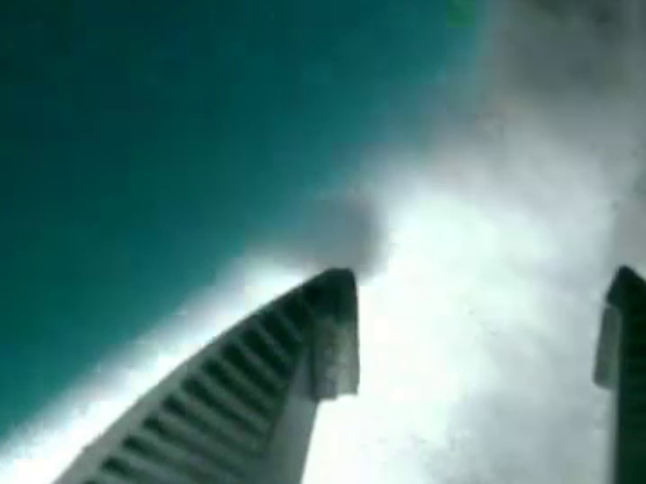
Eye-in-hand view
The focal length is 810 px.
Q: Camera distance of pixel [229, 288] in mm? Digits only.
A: 144
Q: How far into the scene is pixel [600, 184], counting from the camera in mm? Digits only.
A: 129
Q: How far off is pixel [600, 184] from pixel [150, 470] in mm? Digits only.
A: 80
